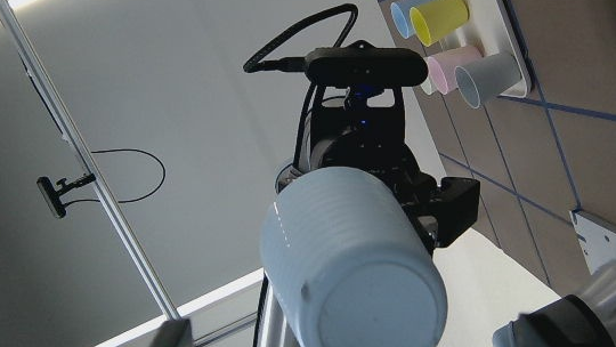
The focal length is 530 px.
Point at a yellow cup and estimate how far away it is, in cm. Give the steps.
Position in the image: (443, 15)
Endpoints: (414, 29), (464, 4)
Size in the image = √((464 - 414)² + (29 - 4)²) = 56 px
Actual size ≈ 9.8 cm
Distance from the camera = focal length · actual size / size in the image = 530 · 9.8 / 56 = 92.8 cm
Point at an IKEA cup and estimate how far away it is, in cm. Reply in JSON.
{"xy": [399, 7], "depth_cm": 103.4}
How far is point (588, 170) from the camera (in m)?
0.79
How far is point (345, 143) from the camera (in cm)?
36.2
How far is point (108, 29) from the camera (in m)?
2.28
